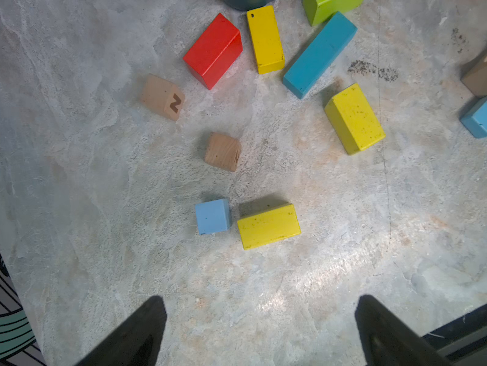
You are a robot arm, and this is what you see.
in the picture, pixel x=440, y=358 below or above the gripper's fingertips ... Below
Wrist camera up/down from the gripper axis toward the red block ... Up
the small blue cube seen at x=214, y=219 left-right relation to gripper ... Left
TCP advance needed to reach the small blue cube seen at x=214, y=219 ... 4.1 in
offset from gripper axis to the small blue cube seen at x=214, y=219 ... 1.8 in left, 1.2 in down
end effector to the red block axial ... 7.0 in
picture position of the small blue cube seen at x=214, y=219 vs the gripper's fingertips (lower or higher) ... Higher
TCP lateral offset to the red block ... 1.8 in left
